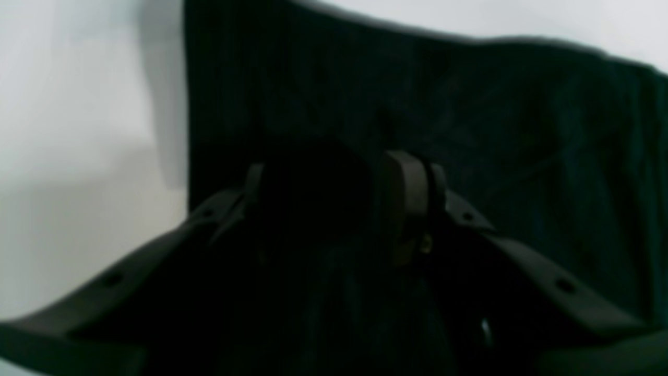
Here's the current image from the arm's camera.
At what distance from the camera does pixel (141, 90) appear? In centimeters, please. 11.7 cm
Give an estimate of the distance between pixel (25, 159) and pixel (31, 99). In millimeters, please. 24 mm
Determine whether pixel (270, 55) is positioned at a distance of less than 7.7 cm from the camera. no
